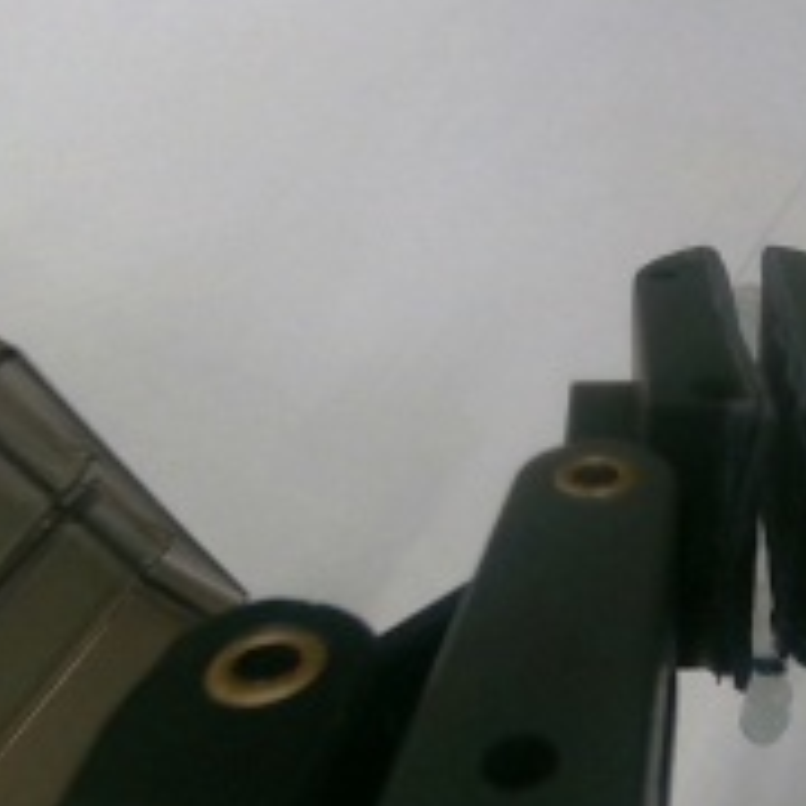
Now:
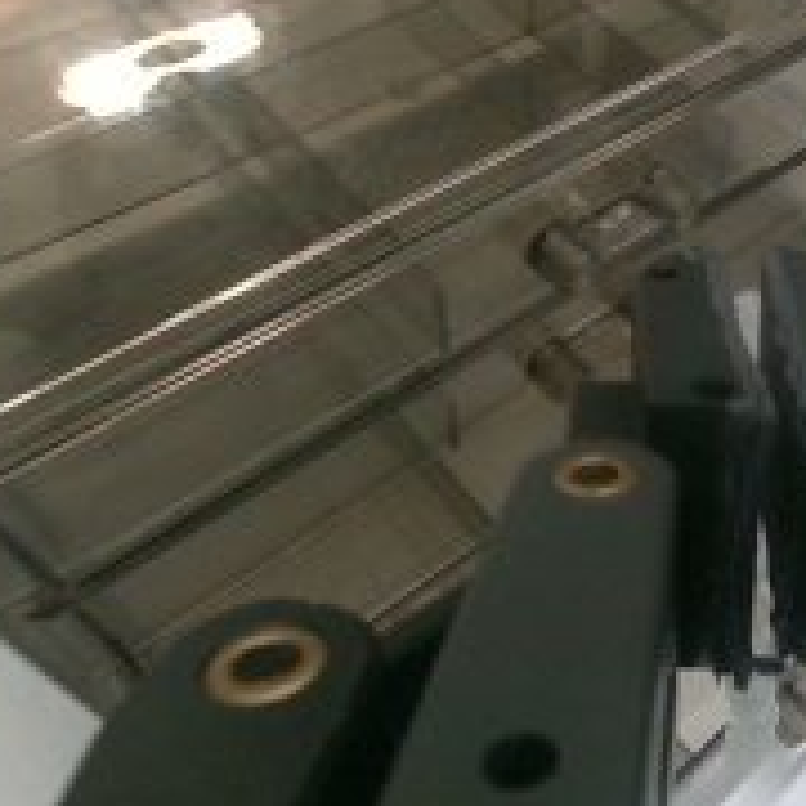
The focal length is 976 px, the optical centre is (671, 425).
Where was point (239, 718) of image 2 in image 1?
on the gripper
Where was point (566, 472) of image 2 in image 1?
on the gripper
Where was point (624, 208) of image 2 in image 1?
out of view
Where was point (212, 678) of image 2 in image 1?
on the gripper
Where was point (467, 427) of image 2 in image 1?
out of view
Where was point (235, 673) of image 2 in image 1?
on the gripper
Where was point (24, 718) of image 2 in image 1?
out of view
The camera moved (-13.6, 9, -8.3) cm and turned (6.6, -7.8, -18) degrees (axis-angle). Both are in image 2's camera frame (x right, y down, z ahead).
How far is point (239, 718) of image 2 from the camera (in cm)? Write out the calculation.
In image 1: it moves with the camera, so can't triangulate
Estimated depth ≈ 5.9 cm
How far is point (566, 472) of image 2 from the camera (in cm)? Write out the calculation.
In image 1: it moves with the camera, so can't triangulate
Estimated depth ≈ 8.2 cm
